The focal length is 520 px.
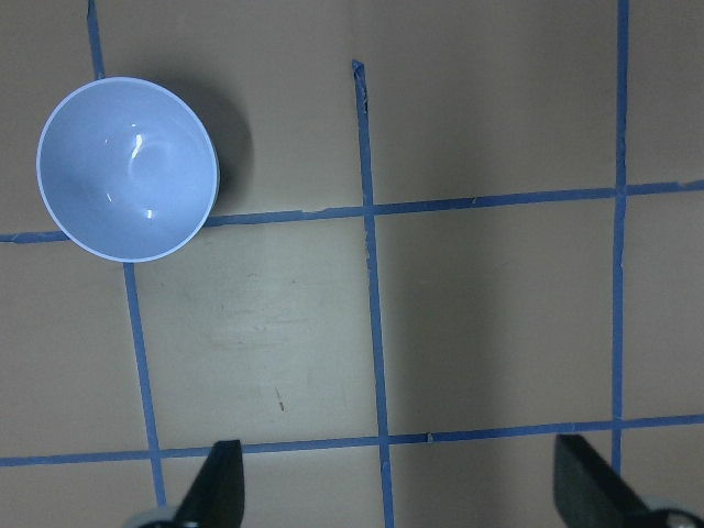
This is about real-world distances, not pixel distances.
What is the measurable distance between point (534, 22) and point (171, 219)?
0.369m

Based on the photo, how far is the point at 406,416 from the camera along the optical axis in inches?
20.96

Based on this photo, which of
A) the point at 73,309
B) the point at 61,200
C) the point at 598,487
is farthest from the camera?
the point at 73,309

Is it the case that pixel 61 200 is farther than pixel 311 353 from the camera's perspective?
No

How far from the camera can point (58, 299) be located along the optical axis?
1.647 feet

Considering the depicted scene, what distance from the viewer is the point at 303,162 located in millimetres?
478

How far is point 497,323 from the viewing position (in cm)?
51.1

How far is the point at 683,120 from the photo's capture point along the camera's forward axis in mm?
460

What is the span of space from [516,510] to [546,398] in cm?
13.2

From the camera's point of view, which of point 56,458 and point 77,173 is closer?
point 77,173

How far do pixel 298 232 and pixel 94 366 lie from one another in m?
0.249

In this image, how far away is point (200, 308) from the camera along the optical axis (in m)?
0.506

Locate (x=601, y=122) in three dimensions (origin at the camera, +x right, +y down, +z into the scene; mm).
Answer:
(219, -128, 468)

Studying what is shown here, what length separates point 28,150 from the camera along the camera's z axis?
1.552 ft

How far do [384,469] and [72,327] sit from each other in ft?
1.137

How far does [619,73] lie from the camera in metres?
0.456

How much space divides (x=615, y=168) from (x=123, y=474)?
57.8cm

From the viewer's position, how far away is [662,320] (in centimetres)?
51.1

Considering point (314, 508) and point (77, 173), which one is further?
point (314, 508)

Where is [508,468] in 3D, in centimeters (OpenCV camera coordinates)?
(15.5, 21.6, 54.1)

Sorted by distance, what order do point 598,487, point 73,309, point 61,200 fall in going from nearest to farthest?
point 598,487
point 61,200
point 73,309

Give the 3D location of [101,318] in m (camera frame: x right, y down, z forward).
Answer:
(-0.256, 0.055, 0.507)

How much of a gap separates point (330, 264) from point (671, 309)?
1.115 feet
